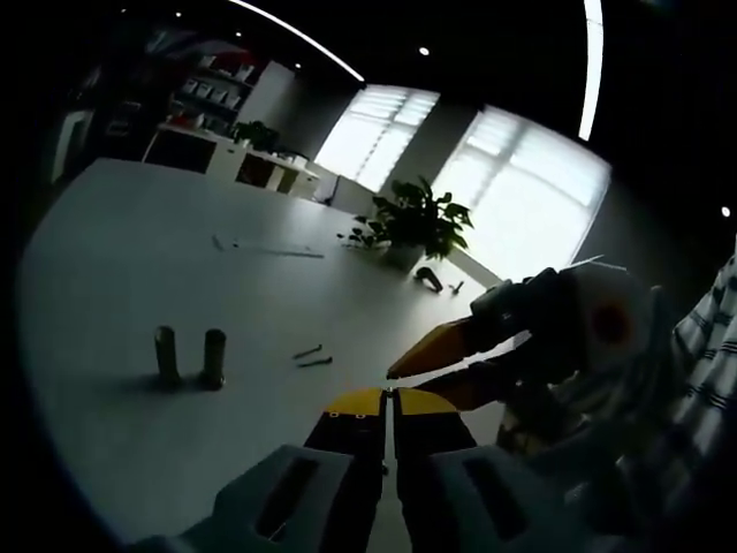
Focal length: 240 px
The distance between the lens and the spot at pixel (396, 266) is 944 millimetres.
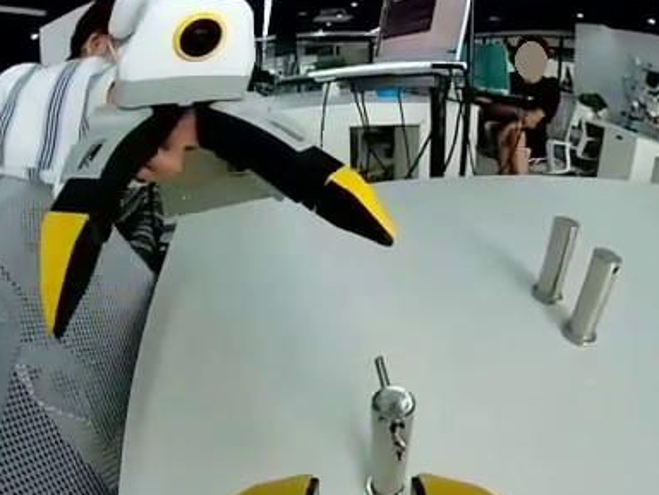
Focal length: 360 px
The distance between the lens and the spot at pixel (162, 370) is 202 millimetres.
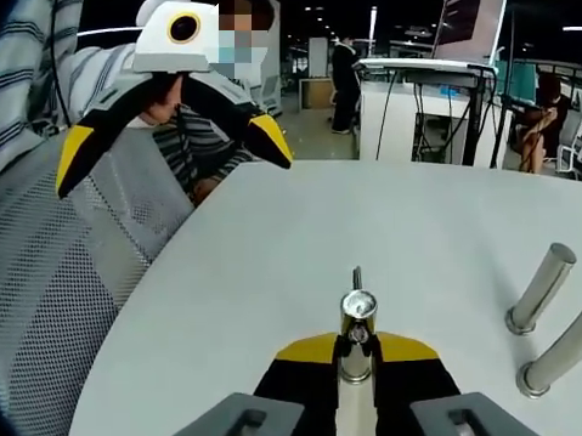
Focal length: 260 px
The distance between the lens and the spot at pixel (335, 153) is 2634 millimetres.
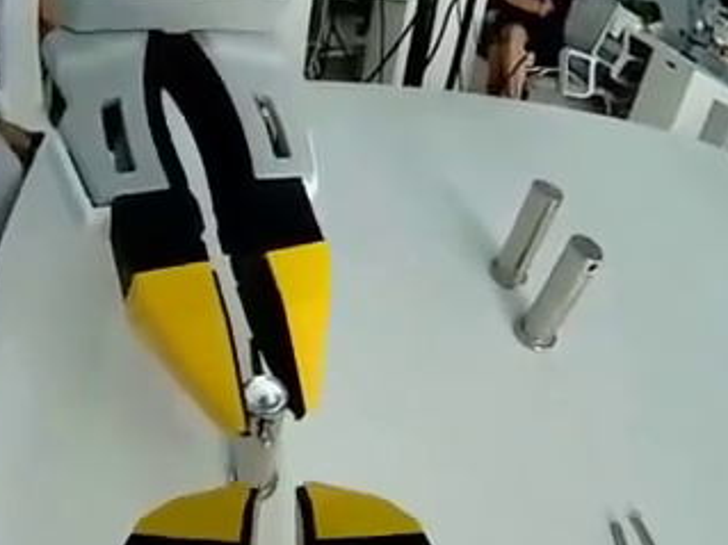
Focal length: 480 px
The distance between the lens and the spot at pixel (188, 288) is 112 millimetres.
